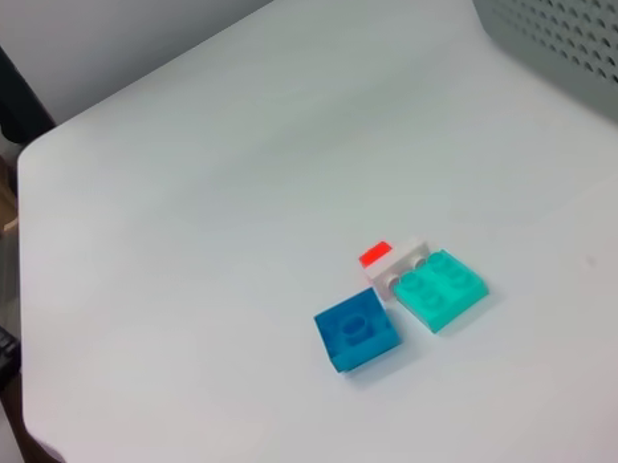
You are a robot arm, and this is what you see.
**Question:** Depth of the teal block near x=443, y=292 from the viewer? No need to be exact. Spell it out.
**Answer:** thirty-six centimetres

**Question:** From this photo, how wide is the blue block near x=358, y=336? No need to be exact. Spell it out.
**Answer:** three centimetres

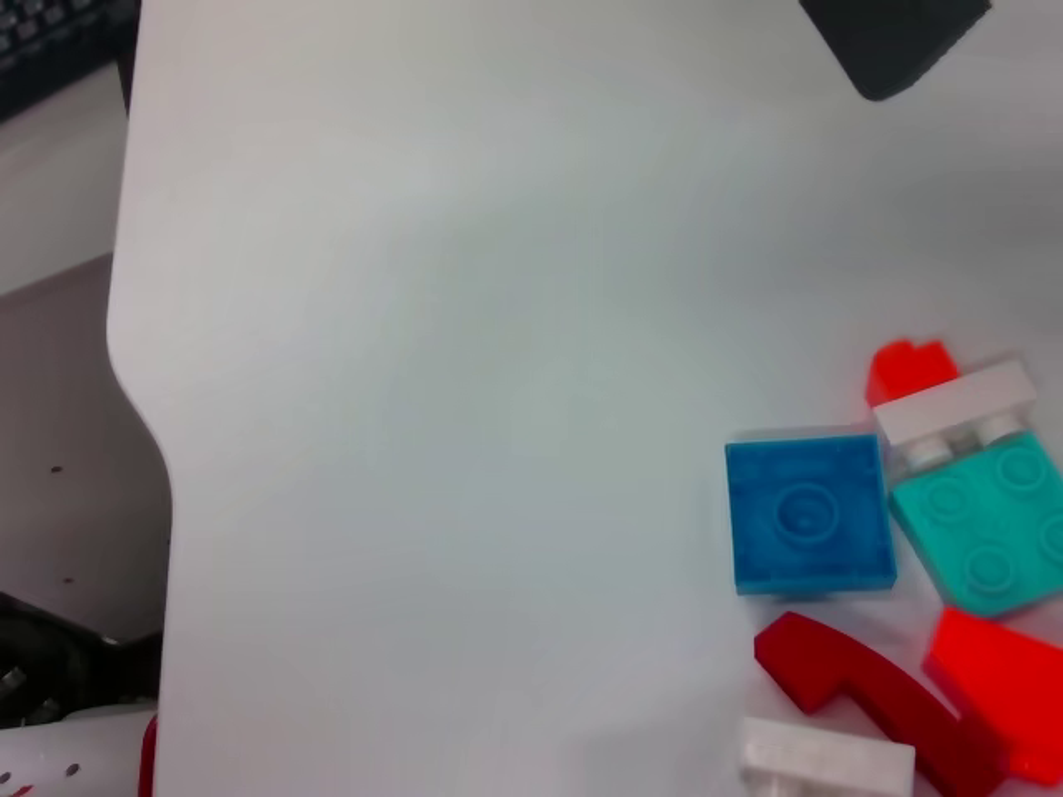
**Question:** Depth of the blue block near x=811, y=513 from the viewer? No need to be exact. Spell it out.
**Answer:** twenty-one centimetres

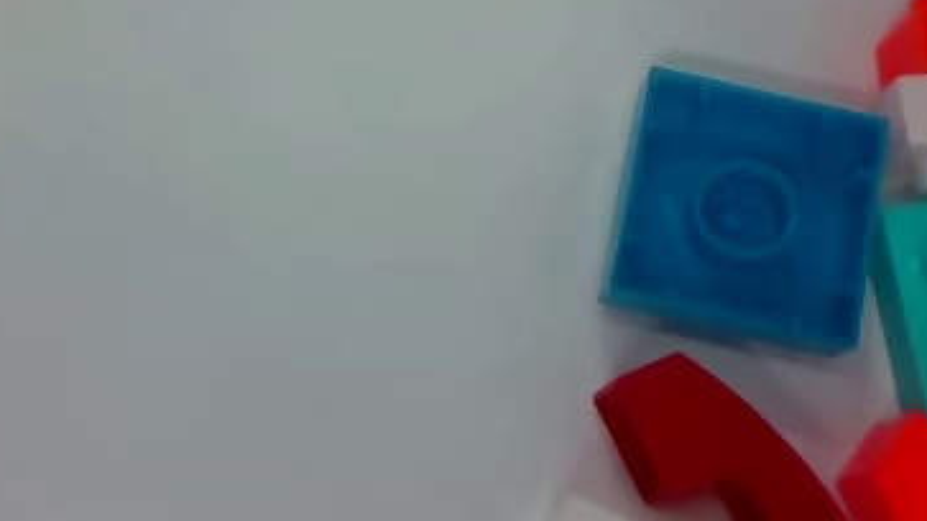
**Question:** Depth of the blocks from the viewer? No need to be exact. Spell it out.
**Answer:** twenty centimetres

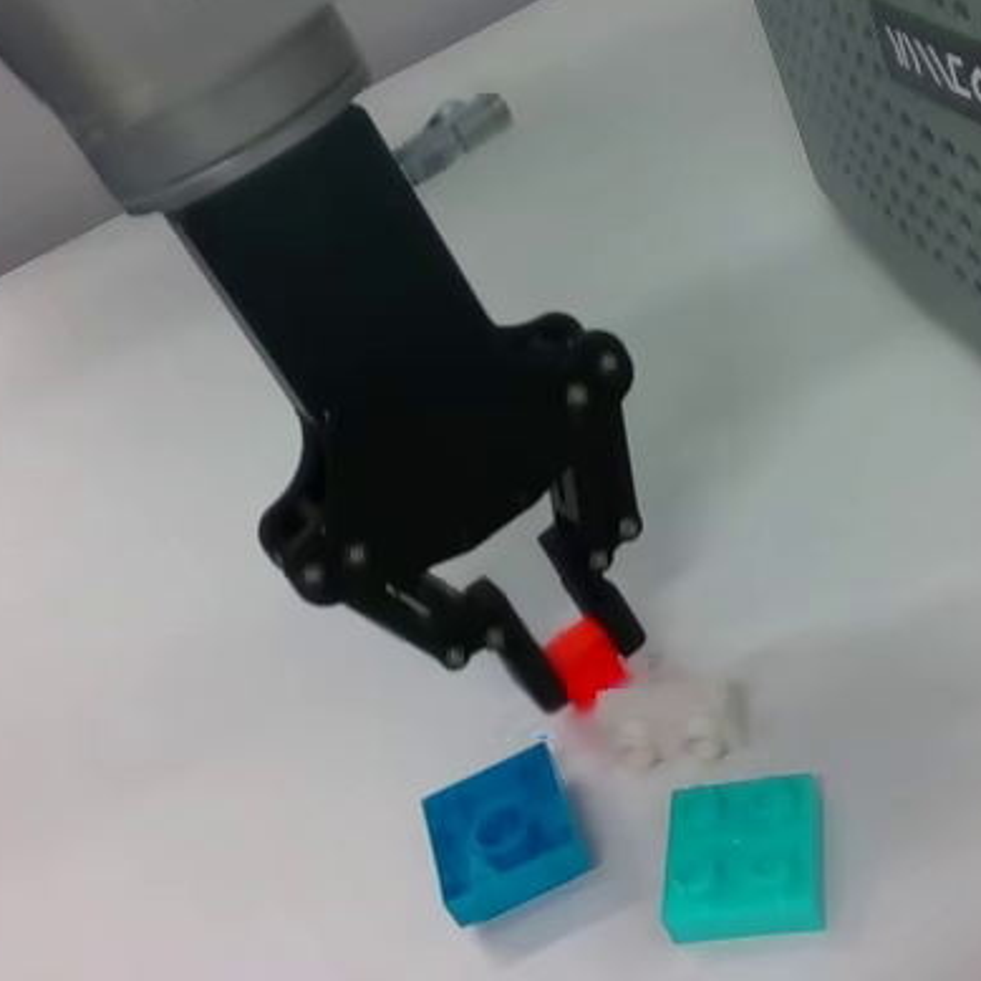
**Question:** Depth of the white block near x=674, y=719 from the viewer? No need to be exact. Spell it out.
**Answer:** thirty-five centimetres

